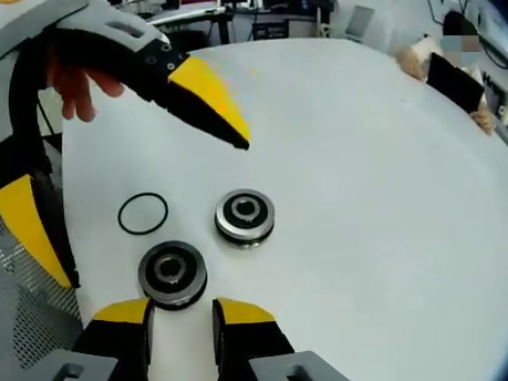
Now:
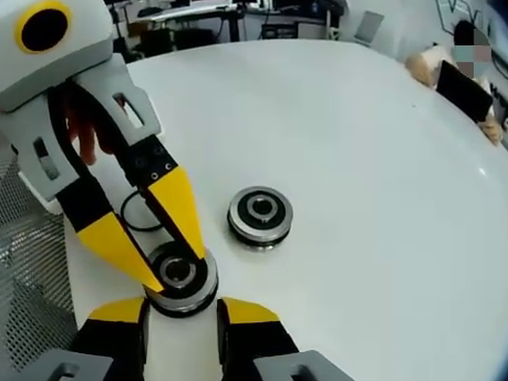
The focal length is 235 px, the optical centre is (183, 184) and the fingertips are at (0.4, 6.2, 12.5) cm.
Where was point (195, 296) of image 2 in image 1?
[186, 290]
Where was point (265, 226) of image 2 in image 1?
[249, 225]
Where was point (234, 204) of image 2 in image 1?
[219, 206]
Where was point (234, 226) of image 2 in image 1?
[220, 227]
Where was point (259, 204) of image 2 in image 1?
[243, 205]
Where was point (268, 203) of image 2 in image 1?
[251, 204]
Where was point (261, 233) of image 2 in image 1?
[246, 232]
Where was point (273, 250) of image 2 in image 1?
[259, 247]
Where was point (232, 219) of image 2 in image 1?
[219, 221]
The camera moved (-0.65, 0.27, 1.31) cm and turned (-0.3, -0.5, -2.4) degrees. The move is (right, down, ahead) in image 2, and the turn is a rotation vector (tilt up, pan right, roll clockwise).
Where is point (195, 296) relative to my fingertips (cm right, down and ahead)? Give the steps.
Match in image 1: (186, 290)
Lens distortion: too large to triangulate
Depth by eye ≈ 11.1 cm
Right of the camera ≈ 0.6 cm
Down from the camera ≈ 5.8 cm
From the fingertips = (right, down, depth) − fingertips = (0.6, 5.8, 11.1) − (0.4, 6.2, 12.5) = (0.2, -0.4, -1.4) cm
Would closing now pinch that exact spot? yes
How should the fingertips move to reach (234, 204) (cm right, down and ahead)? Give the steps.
Match in image 1: (219, 206)
Lens distortion: small
Without the rotation = (219, 206) rotated by (0.3, 0.5, 2.4) degrees = (220, 206)
Shift in x = 220 − 234 = -14 px
Pixels from centre = 220 − 183 = 37 px
Depth = (focal length × move right − pixels from centre × move ahead) ÷ shift = (235 × (-0.65) − 37 × 1.31) ÷ (-14) = (-152.75 − 48.47) ÷ (-14) = -201.22 ÷ (-14) = 14.4 cm
Right of the camera = (x − centre x) × depth ÷ focal length = (234 − 183) × 14.4 ÷ 235 = 3.1 cm
Down from the camera = (y − centre y) × depth ÷ focal length = (204 − 184) × 14.4 ÷ 235 = 1.2 cm
From the fingertips = (right, down, depth) − fingertips = (3.1, 1.2, 14.4) − (0.4, 6.2, 12.5) = (2.7, -5.0, 1.9) cm
Would closing now pinch that exact spot? no
